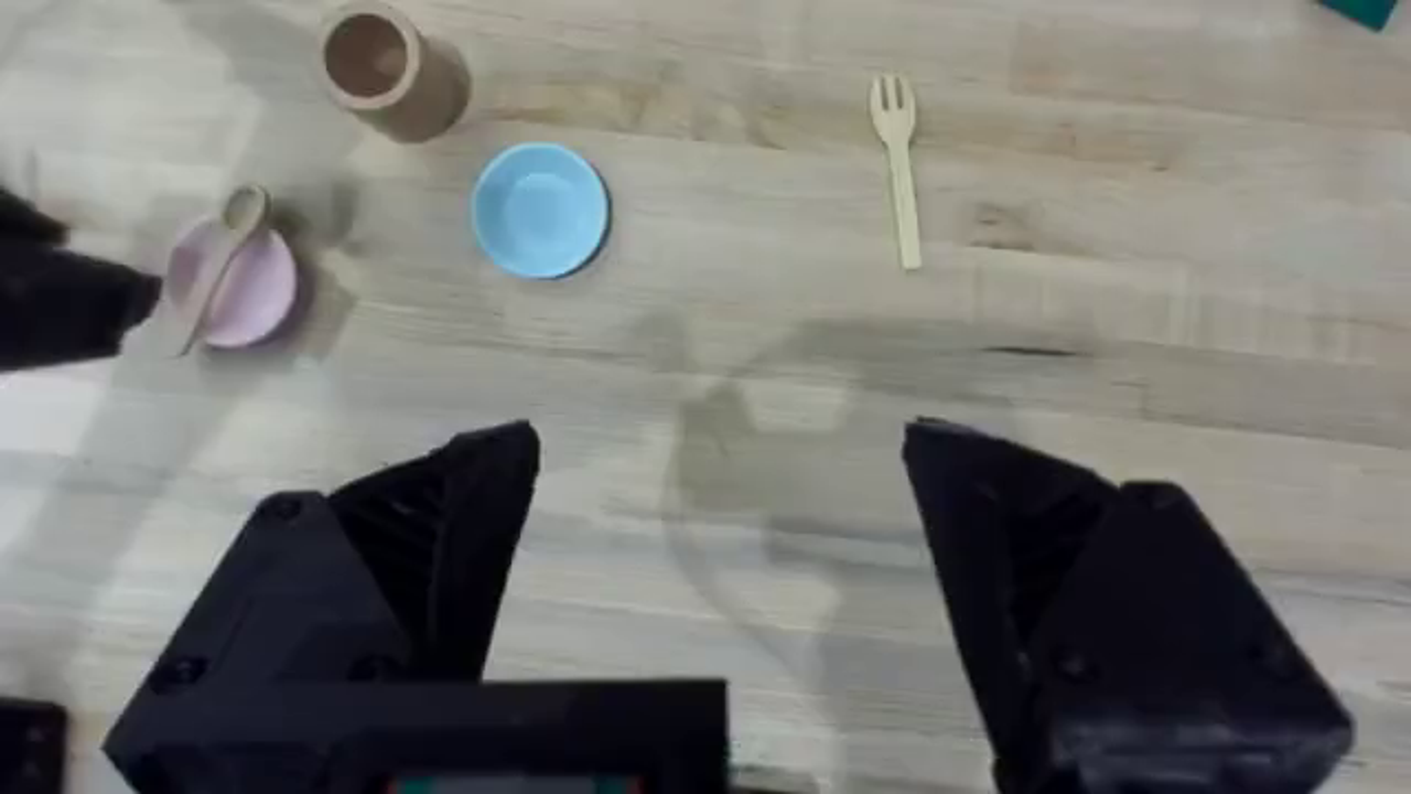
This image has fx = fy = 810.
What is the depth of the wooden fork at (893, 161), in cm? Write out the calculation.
Actual span ~ 10.7 cm
Endpoints: (891, 73), (897, 254)
Apparent span = sqrt((897 - 891)**2 + (254 - 73)**2) = 181 px
Distance = focal length * actual span / apparent span = 810 * 10.7 / 181 = 47.9 cm
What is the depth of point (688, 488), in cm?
48.6
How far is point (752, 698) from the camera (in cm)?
48.8
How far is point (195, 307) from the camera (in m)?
0.47
